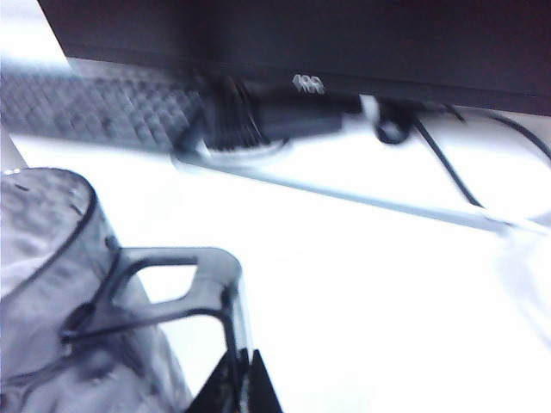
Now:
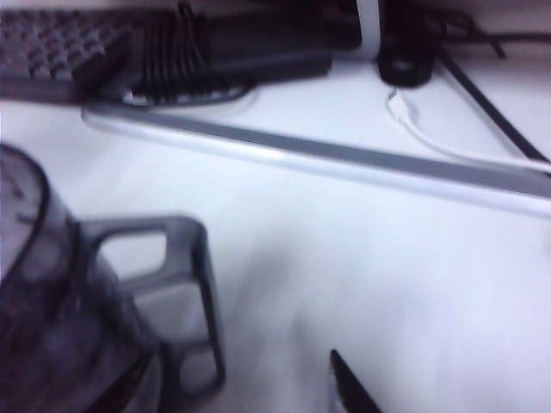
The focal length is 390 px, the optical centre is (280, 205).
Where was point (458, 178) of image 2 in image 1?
[420, 210]
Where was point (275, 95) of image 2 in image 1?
[303, 147]
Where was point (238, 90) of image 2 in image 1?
[277, 144]
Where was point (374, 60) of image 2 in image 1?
[372, 123]
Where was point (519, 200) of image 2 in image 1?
[455, 224]
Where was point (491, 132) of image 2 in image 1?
[444, 178]
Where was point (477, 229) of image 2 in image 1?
[430, 242]
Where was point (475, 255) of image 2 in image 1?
[427, 257]
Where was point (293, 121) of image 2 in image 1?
[317, 168]
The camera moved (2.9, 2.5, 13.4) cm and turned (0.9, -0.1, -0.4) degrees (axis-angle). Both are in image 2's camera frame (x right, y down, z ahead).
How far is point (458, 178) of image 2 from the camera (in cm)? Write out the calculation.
Match in image 1: (420, 210)
Lens distortion: small
With the camera's turn undone = (420, 210) rotated by (-0.9, 0.1, 0.4) degrees = (421, 217)
Parallax in y = 217 − 178 = 39 px
Pixels from centre = 217 − 205 = 12 px
Depth = (focal length × move down − pixels from centre × move ahead) / parallax = (390 × 2.5 − 12 × 13.4) / 39 = (975 − 160.8) / 39 = 814.2 / 39 = 20.9 cm
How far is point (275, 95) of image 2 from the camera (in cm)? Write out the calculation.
Match in image 1: (303, 147)
Lens distortion: small
With the camera's turn undone = (303, 147) rotated by (-0.9, 0.1, 0.4) degrees = (304, 153)
Parallax in y = 153 − 95 = 58 px
Pixels from centre = 153 − 205 = -52 px
Depth = (focal length × move down − pixels from centre × move ahead) / parallax = (390 × 2.5 − (-52) × 13.4) / 58 = (975 − (-696.8)) / 58 = 1671.8 / 58 = 28.8 cm
